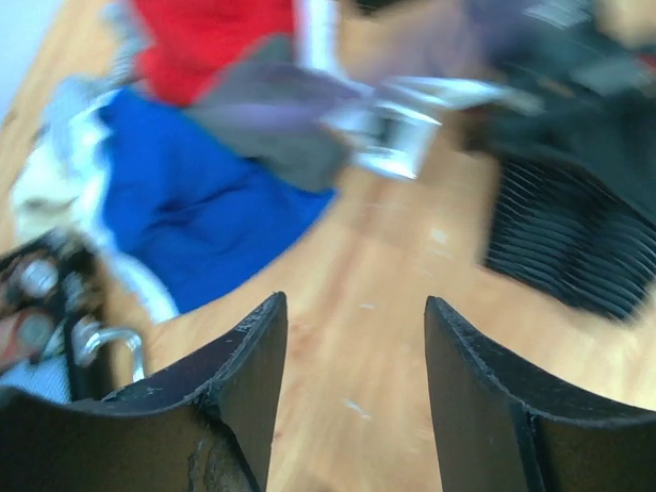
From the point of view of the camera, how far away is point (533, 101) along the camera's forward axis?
0.651ft

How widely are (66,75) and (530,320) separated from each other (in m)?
0.517

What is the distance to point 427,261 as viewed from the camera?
0.315 meters

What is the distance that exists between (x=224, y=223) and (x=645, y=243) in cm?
28.0

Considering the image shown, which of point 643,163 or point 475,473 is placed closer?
point 475,473

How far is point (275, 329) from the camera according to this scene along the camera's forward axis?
4.70 inches

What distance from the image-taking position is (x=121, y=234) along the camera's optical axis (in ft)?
1.134

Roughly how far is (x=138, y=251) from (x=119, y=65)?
0.199 m

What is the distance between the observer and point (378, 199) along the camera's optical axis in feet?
1.108

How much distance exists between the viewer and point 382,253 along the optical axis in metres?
0.329

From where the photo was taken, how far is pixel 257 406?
0.328ft

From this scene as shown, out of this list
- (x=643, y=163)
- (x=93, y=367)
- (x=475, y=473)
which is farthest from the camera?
(x=93, y=367)

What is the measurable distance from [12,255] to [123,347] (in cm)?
13.8

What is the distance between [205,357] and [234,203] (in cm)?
26.9

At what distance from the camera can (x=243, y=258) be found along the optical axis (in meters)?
0.366

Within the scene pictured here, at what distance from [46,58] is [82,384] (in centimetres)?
37.2

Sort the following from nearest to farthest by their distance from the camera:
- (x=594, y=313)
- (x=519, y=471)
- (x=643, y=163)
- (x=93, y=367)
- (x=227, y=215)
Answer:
(x=519, y=471) < (x=643, y=163) < (x=594, y=313) < (x=227, y=215) < (x=93, y=367)

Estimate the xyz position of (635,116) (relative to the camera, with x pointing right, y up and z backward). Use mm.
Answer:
(147, 62, -209)

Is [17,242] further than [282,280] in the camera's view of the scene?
Yes

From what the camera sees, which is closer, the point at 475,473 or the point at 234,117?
the point at 475,473

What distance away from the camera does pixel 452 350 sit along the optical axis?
10.2 cm

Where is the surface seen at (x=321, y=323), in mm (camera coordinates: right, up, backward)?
(-5, -57, -339)

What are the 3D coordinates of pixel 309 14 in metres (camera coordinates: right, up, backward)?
(-0.014, 0.176, -0.353)
